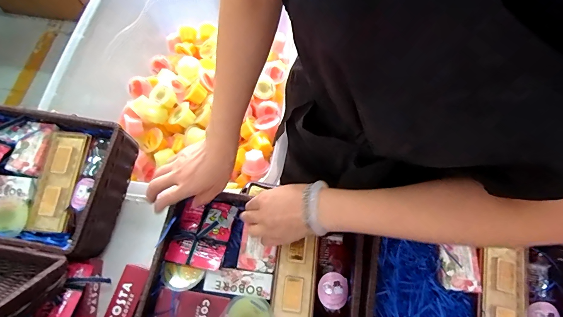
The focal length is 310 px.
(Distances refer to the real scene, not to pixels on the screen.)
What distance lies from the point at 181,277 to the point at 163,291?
32 mm

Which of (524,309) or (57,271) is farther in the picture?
(524,309)

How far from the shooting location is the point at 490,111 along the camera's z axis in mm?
157

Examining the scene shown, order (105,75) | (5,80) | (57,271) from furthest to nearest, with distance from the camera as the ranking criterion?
(5,80) → (105,75) → (57,271)

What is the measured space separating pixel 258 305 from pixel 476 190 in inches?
12.84

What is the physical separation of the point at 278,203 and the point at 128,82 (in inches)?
26.58

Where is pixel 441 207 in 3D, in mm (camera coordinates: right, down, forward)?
(155, 47, 297)

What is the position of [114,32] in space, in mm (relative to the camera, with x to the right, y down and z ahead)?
(-426, -321, 784)

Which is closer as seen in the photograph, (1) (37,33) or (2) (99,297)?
(2) (99,297)

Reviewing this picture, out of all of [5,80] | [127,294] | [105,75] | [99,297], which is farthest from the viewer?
[5,80]

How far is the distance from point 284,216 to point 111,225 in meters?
0.32

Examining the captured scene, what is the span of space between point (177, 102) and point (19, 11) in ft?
5.04

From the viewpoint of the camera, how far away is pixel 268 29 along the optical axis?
1.247 feet

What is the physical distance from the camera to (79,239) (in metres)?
0.45

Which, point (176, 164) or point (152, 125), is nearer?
point (176, 164)

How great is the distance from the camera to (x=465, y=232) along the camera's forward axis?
0.937 ft

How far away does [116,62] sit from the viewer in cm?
80.9

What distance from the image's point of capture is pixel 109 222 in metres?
0.51

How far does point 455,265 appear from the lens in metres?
0.47

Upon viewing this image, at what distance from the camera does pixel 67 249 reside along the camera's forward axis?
1.445 ft

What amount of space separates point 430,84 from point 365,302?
0.35 m

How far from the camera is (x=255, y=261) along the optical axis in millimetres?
473

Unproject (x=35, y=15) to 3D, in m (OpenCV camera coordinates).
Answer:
(-1.336, -0.777, 1.671)
